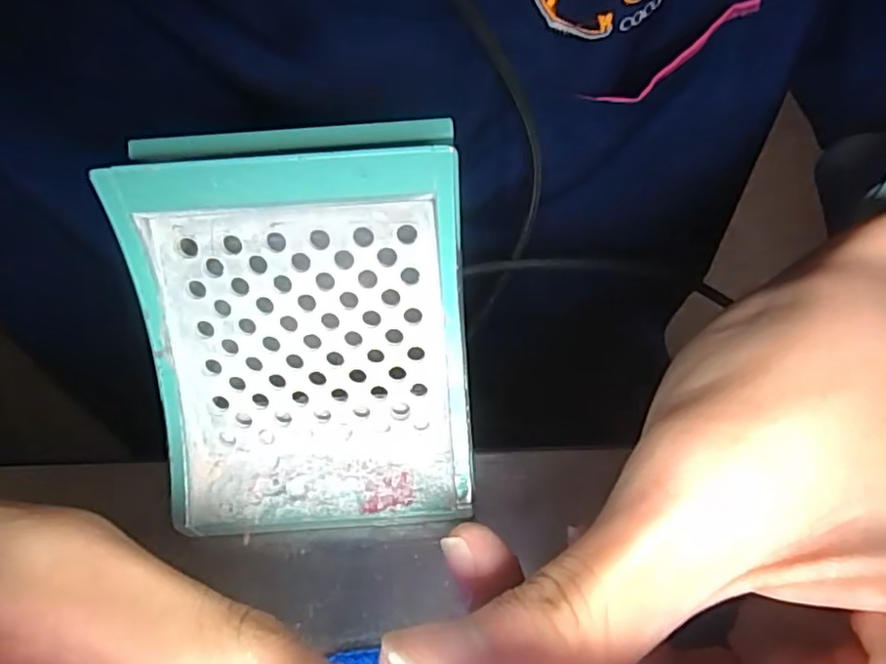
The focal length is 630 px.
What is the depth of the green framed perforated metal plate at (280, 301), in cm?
14.8
